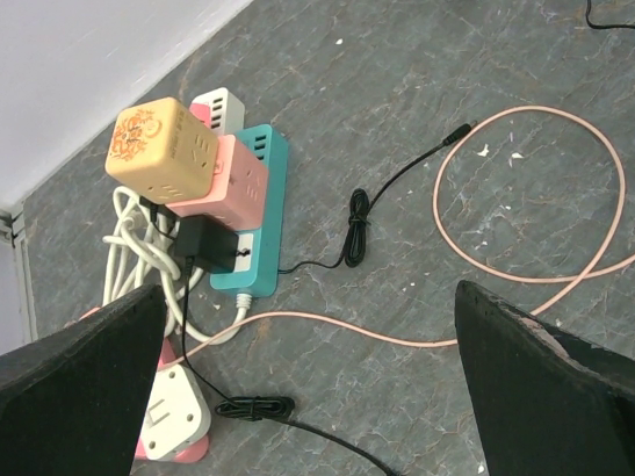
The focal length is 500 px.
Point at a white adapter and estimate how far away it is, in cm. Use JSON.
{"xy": [178, 415], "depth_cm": 38.6}
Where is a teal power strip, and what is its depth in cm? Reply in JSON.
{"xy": [253, 279], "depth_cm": 41.5}
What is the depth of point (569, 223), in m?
0.344
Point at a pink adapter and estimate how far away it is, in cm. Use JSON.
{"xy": [232, 203], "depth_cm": 39.2}
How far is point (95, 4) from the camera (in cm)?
55.8
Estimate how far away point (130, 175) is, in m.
0.355
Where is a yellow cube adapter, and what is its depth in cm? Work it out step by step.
Pixel: (164, 143)
Edge pixels: (113, 137), (214, 163)
Apparent size = sqrt((214 - 113)^2 + (163 - 137)^2) = 104 px
Real size: about 7.4 cm
Distance = focal length * real size / apparent size = 500 * 7.4 / 104 = 35.6 cm
